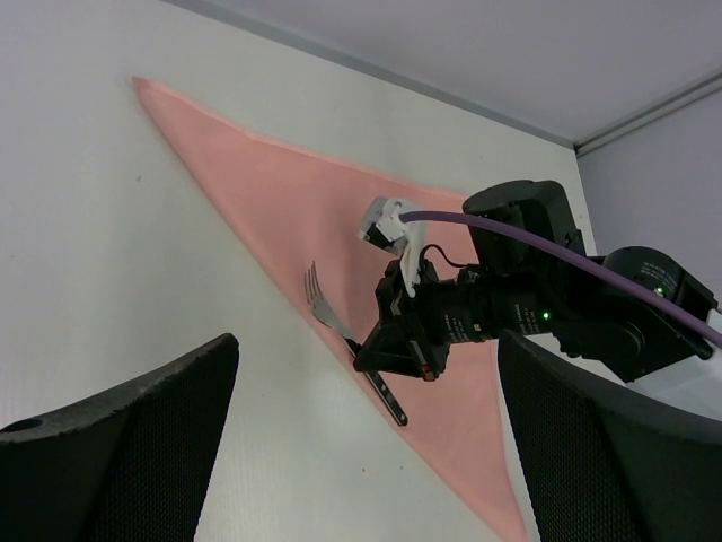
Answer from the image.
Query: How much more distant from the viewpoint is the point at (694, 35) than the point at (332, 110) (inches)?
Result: 3.3
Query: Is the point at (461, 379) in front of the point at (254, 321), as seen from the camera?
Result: No.
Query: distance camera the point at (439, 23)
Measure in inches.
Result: 22.0
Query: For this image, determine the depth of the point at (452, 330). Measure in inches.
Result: 14.5
